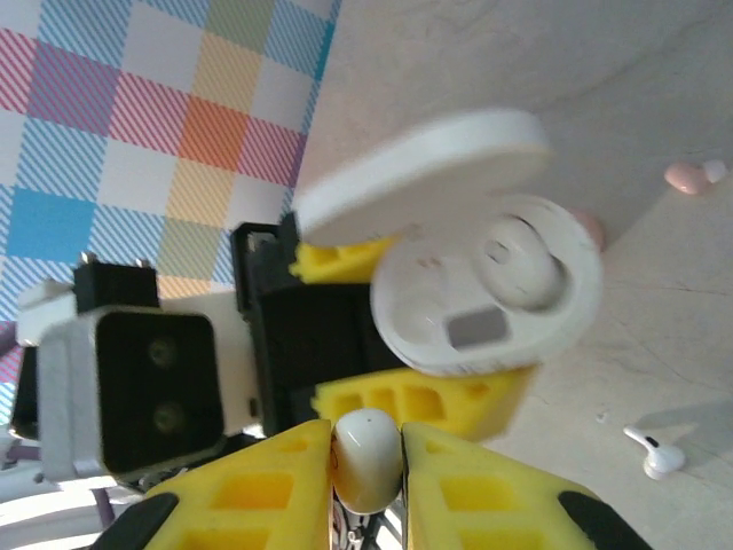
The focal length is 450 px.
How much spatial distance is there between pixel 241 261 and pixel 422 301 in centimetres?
8.4

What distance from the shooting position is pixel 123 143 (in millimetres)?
594

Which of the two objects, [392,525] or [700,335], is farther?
[392,525]

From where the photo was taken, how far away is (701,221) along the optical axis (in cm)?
25.2

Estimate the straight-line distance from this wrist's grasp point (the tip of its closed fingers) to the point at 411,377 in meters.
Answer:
0.034

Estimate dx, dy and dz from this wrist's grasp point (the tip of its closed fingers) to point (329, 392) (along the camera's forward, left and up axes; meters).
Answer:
(0.042, 0.011, 0.000)

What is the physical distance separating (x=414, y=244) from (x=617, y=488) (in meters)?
0.246

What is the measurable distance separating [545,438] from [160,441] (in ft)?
0.896

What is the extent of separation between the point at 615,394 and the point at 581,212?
0.400ft

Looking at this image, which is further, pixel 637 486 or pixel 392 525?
pixel 392 525

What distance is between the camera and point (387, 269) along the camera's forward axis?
0.126m

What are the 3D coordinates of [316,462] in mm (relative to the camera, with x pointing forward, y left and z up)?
(72, 7, -30)

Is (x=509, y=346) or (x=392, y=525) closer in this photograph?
(x=509, y=346)

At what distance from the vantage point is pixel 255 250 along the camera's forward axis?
0.535 ft

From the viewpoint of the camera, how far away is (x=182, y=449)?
12.1 centimetres

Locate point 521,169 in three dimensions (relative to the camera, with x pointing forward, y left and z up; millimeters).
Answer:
(91, -33, 22)

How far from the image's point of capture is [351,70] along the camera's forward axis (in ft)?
1.939

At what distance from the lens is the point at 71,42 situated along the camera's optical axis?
0.538 m

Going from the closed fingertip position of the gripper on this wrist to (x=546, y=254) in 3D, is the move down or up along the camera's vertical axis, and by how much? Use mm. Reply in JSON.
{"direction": "up", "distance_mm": 40}

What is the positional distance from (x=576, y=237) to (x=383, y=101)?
469mm

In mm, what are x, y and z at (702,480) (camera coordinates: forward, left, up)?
(236, -181, -108)

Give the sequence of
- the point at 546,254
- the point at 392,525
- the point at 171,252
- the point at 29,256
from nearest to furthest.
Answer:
the point at 546,254 < the point at 392,525 < the point at 29,256 < the point at 171,252

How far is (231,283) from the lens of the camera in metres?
0.728

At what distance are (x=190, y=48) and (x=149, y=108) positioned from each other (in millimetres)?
99

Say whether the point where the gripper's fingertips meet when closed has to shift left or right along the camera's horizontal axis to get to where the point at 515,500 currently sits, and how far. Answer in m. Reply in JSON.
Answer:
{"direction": "right", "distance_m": 0.021}

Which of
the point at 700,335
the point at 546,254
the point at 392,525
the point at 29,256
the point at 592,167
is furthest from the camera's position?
the point at 29,256

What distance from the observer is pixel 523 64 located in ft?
1.200
